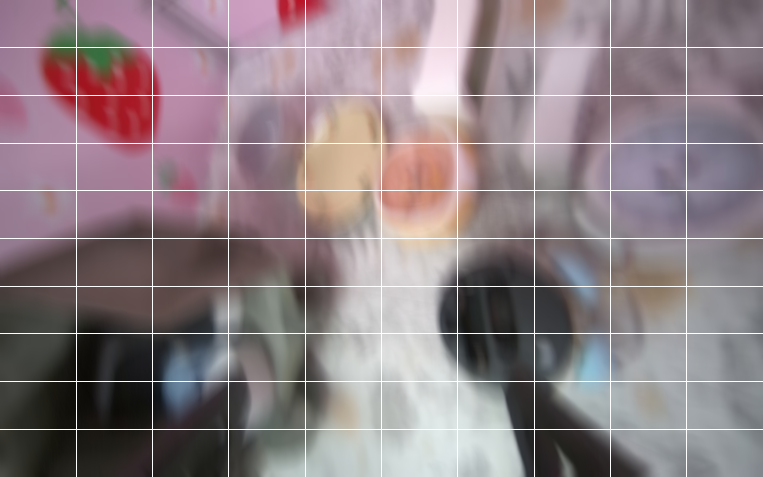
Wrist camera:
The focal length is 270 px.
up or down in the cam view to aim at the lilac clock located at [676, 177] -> Up, in its own frame.
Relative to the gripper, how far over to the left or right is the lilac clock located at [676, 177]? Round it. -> 16 cm to the right, roughly.
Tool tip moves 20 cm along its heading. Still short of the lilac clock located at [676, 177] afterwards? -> No.
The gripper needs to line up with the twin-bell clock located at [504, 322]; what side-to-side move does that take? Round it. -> That's 8 cm to the right.
